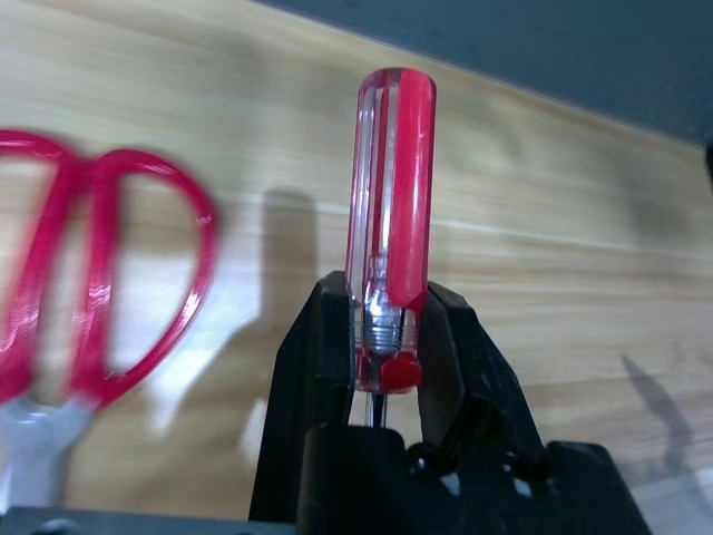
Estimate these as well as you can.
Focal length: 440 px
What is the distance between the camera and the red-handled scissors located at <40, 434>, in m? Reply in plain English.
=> The camera is separated from the red-handled scissors located at <40, 434> by 0.126m.
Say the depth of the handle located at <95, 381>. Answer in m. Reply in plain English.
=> The range from the camera to the handle located at <95, 381> is 0.136m.
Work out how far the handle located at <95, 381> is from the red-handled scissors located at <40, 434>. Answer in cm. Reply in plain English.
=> A straight line from the handle located at <95, 381> to the red-handled scissors located at <40, 434> would be 1.9cm long.
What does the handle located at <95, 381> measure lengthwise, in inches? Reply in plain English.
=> A ruler laid along the handle located at <95, 381> would read about 3.2in.
